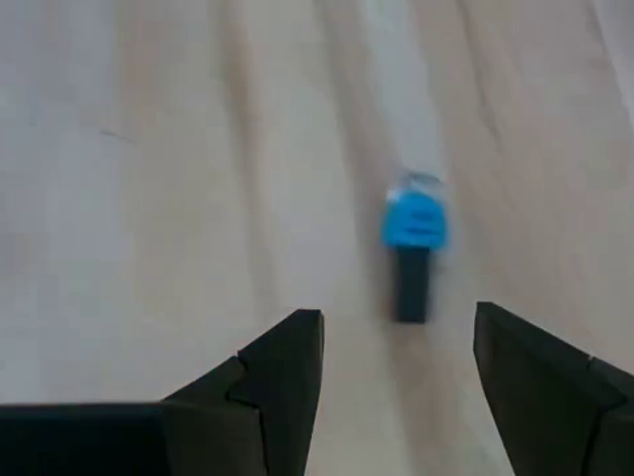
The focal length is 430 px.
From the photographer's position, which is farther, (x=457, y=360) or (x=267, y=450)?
(x=457, y=360)

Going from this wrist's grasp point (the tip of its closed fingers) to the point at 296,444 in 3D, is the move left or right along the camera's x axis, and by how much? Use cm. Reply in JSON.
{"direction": "left", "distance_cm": 2.4}

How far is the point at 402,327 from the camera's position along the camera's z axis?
0.629ft

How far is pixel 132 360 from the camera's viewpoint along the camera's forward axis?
19.5cm

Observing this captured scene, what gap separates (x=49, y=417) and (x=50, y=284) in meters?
0.191

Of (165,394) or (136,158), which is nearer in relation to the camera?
(165,394)

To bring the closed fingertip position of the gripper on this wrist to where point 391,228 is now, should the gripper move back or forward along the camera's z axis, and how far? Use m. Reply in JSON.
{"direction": "forward", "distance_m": 0.086}

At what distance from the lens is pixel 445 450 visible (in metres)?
0.181

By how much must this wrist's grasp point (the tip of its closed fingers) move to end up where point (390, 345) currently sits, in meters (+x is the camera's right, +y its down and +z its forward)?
(0.013, 0.028, 0.083)

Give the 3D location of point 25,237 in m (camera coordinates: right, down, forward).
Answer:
(-0.132, 0.000, 0.208)

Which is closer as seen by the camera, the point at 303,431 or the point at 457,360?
the point at 303,431

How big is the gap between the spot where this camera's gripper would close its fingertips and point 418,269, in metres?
0.086

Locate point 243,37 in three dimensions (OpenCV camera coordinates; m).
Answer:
(-0.037, -0.102, 0.224)

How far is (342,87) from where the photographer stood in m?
0.216

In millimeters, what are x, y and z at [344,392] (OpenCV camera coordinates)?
(12, 68, 188)

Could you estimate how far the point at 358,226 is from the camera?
202 millimetres

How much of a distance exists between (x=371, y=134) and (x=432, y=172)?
0.035 meters

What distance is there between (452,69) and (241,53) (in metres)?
0.108

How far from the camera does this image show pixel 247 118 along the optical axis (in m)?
0.215

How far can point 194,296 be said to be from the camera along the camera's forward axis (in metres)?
0.199

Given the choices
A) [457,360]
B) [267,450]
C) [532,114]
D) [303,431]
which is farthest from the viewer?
[532,114]

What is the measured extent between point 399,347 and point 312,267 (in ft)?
0.176

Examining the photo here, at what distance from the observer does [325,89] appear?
0.709 feet

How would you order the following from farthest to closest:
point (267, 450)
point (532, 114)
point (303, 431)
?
point (532, 114)
point (303, 431)
point (267, 450)

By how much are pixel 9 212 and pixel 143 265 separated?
0.221 feet

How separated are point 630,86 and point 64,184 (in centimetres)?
28.9

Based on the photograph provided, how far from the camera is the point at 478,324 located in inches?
3.88
